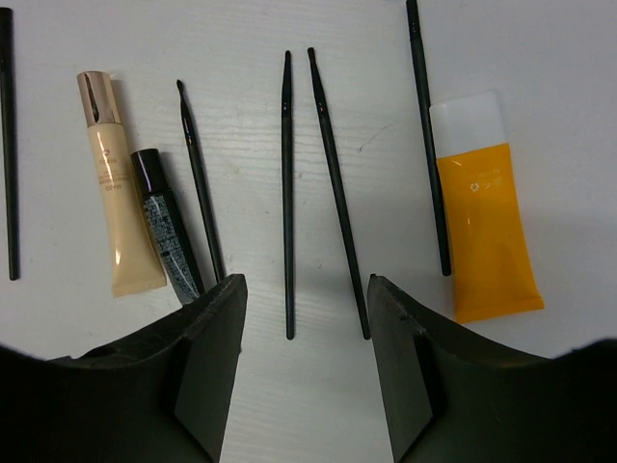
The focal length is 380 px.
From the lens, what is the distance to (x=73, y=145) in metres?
0.225

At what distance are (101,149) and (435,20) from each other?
0.627 feet

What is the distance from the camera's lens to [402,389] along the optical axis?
0.092 metres

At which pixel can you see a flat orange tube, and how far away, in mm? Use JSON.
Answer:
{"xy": [487, 227], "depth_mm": 188}

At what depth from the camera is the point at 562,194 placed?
0.647 feet

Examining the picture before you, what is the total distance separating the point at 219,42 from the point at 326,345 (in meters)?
0.181

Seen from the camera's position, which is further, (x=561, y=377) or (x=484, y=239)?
(x=484, y=239)

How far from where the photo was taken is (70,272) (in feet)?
0.767

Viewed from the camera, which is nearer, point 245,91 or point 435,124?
point 435,124

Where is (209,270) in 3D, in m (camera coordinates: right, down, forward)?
(-0.056, 0.024, 0.223)

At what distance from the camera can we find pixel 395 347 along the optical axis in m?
0.099

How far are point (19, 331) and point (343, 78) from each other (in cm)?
25.5

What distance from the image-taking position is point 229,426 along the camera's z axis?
232mm

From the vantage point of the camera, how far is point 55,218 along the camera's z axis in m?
0.231

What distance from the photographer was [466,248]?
19.3 cm

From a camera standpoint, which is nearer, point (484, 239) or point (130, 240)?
point (484, 239)

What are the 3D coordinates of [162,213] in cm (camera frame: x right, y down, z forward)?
(-7.7, -0.9, 20.6)

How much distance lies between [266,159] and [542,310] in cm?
17.2
